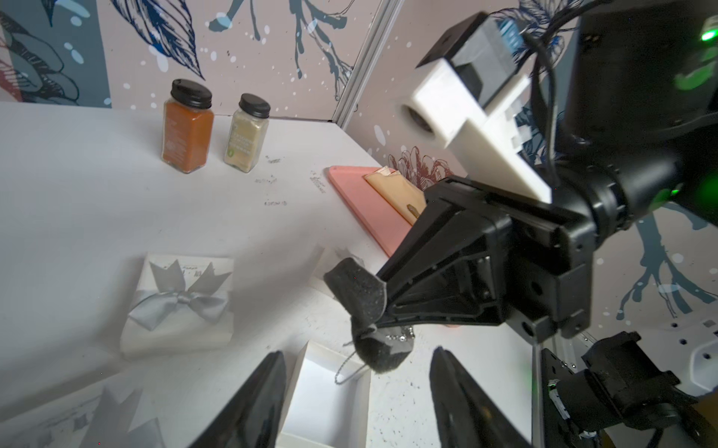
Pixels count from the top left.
> Would the box at (180, 318) be close enough for the gripper if its fingertips can move just 110 mm?
(1) No
(2) Yes
(1)
> In the frame, are the jaws right or left of the silver bow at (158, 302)?
(1) right
(2) left
(1)
